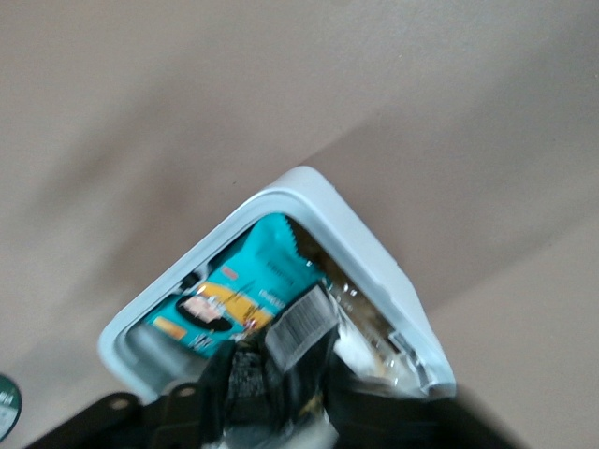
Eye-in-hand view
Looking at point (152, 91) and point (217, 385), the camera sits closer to point (217, 385).
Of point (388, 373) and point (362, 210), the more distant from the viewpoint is point (362, 210).
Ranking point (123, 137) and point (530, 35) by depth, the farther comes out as point (123, 137).
